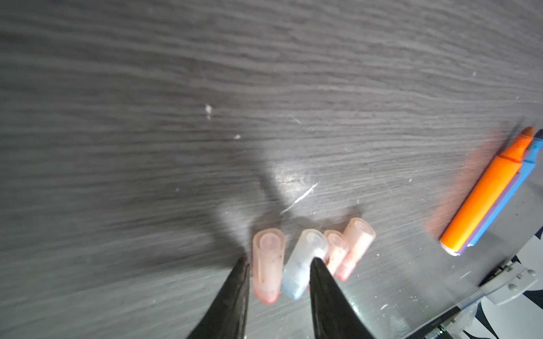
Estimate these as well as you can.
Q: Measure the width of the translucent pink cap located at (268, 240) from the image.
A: 1.4 cm
